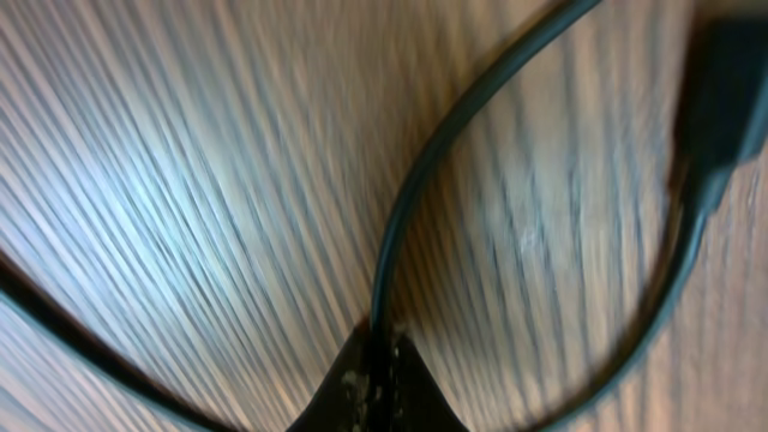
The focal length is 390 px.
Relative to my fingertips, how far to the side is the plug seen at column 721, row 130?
6.3cm right.

